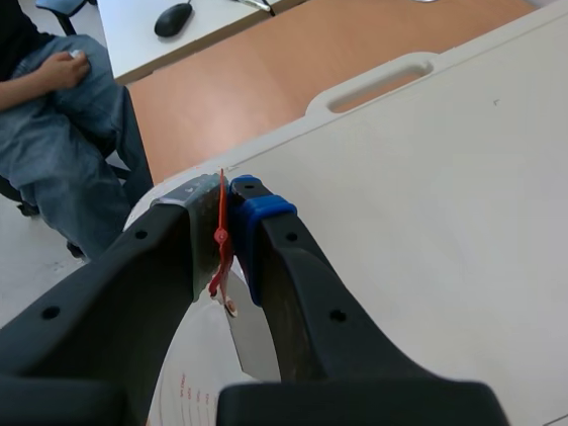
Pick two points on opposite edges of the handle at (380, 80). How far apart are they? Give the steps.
Real size ~ 13.7 cm
Opposite edges: (308, 114), (436, 54)
Size in pixels = sqrt((436 - 308)**2 + (114 - 54)**2) = 141 px
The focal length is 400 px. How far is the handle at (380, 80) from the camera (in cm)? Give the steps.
Depth = focal length * real size / size in pixels = 400 * 13.7 / 141 = 38.9 cm
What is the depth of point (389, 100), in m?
0.35
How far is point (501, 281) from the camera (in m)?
0.26
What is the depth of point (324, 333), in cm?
6.3
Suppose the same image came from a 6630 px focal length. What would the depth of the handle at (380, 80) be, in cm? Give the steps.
Depth = focal length * real size / size in pixels = 6630 * 13.7 / 141 = 644.2 cm
